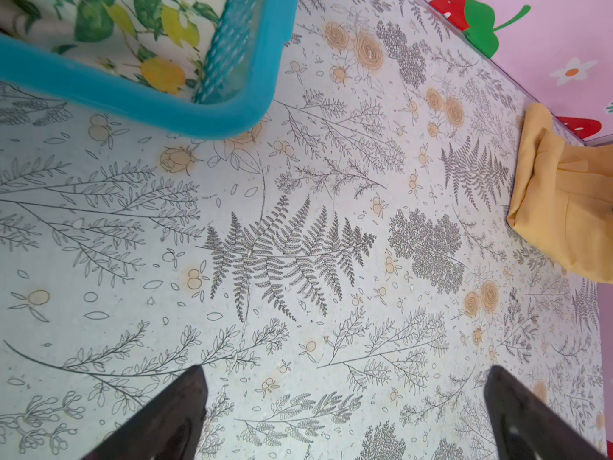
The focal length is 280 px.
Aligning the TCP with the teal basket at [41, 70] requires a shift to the left.
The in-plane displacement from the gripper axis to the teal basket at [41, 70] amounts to 10 centimeters left and 9 centimeters up.
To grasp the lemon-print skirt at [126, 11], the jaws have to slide left.
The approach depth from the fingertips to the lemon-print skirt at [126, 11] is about 13 centimeters.
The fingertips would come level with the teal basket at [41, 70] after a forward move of 4 centimeters.
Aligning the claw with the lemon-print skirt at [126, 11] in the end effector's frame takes 12 centimeters left and 11 centimeters up.
